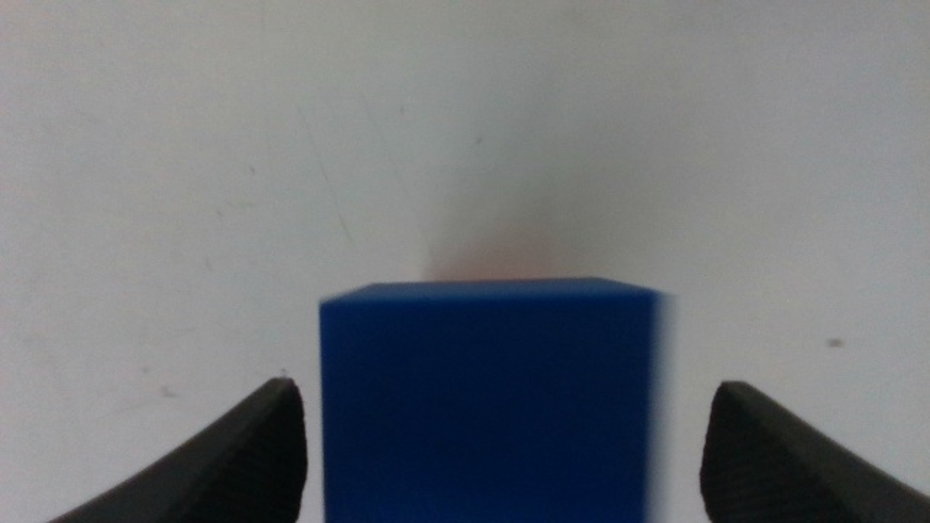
Query: What is the lateral distance, with direction, from the gripper tips to the blue cube at (491, 400) in centimeters?
Result: 0.1 centimeters to the left to line up with the blue cube at (491, 400).
Query: Is the gripper going to be short of the blue cube at (491, 400) even after moving 1.1 centimeters in the direction it points? Answer yes or no.
Result: yes
